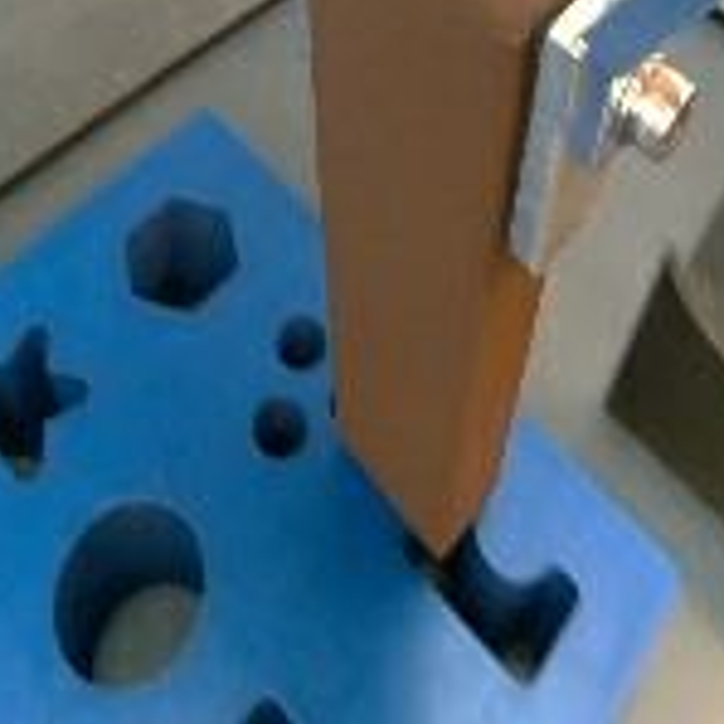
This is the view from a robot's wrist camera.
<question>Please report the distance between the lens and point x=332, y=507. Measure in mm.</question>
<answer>About 241 mm</answer>
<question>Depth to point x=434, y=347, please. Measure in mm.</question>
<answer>About 165 mm</answer>
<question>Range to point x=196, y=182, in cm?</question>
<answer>About 30.0 cm</answer>
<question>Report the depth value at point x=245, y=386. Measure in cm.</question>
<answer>About 25.9 cm</answer>
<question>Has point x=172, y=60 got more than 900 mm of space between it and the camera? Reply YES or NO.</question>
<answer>NO</answer>
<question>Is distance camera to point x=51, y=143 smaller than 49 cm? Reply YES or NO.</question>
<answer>YES</answer>
